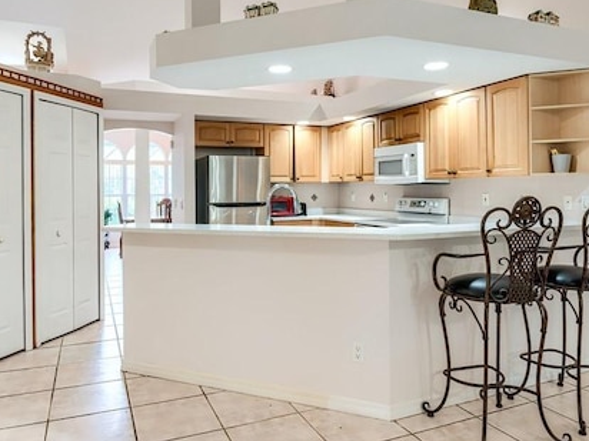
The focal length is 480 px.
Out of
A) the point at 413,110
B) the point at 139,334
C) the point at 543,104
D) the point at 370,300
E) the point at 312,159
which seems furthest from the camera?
the point at 312,159

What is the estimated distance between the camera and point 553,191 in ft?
12.7

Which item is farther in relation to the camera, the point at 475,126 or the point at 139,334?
the point at 475,126

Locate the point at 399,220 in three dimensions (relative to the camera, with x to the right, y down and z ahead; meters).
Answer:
(1.15, -0.01, 5.39)

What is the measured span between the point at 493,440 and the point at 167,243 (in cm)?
207

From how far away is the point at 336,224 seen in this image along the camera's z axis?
584 cm

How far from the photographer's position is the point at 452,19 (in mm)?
2453

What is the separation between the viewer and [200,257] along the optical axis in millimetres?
2972

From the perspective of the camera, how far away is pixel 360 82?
6.60m

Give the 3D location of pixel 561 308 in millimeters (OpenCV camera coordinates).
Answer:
(1717, 564, 3239)

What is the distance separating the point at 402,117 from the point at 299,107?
1366 mm

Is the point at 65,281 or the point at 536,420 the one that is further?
the point at 65,281

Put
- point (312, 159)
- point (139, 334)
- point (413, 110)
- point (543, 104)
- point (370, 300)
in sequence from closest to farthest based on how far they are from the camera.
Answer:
point (370, 300) → point (139, 334) → point (543, 104) → point (413, 110) → point (312, 159)

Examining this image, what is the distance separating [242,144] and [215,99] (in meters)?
0.74

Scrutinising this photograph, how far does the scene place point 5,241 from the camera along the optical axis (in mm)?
3363

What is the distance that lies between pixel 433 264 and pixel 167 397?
5.53 feet

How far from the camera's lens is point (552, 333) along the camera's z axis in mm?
3220

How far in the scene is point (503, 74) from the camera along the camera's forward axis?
336cm

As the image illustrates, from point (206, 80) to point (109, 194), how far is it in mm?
8547

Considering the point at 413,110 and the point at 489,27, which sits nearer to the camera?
the point at 489,27

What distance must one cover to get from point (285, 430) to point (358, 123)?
4.19 metres

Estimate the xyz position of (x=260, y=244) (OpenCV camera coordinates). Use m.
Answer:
(-0.20, 0.14, 2.82)

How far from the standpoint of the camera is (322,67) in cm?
290
